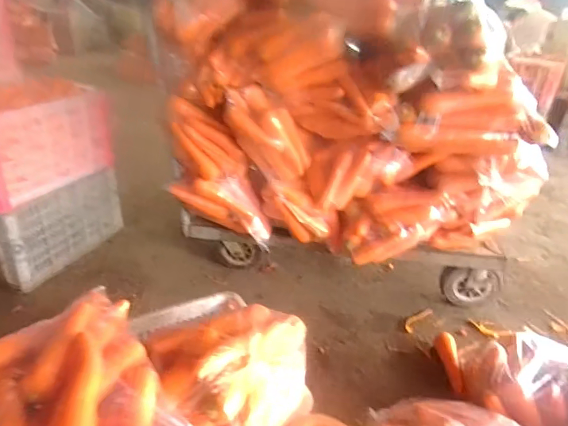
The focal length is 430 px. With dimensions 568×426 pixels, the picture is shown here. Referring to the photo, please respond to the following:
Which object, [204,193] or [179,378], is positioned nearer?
[179,378]

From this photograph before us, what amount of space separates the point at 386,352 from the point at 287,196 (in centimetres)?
54.3

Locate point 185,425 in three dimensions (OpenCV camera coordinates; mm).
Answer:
(-132, 284, 564)

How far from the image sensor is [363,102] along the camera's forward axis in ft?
3.50

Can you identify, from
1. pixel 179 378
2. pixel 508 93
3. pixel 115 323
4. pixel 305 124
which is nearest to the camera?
pixel 179 378

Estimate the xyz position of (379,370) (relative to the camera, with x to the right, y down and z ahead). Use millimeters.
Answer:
(261, 434, 1193)

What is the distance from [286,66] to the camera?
3.397ft

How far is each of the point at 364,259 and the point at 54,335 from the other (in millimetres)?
852

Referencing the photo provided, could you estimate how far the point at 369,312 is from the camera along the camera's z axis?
55.75 inches

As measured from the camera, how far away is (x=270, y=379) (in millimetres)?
643

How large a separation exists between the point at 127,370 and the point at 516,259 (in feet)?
5.59

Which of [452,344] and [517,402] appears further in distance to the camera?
[452,344]

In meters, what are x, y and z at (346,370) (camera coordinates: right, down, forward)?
(0.170, 0.436, 1.193)

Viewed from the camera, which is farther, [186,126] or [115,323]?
[186,126]

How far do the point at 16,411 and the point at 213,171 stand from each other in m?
0.84

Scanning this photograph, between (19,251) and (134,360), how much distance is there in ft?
2.97

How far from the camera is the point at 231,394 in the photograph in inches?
22.66

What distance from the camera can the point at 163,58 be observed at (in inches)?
44.07

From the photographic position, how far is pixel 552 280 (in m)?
1.72

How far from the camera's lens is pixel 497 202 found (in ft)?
3.73

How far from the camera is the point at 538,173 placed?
1123 mm

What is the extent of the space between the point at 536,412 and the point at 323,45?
2.959ft

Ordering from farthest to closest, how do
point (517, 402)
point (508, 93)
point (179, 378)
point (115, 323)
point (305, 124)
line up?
point (305, 124) → point (508, 93) → point (517, 402) → point (115, 323) → point (179, 378)
